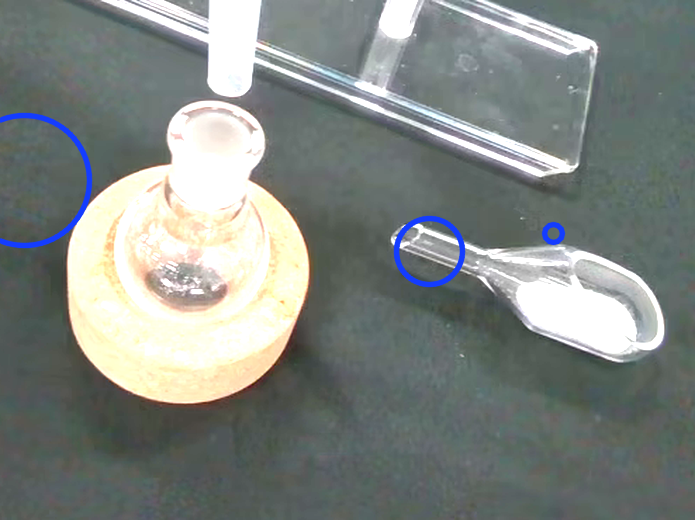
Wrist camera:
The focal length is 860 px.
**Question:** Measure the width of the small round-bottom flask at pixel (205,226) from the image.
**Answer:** Around 4.3 centimetres

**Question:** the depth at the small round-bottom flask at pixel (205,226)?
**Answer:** Around 25.5 centimetres

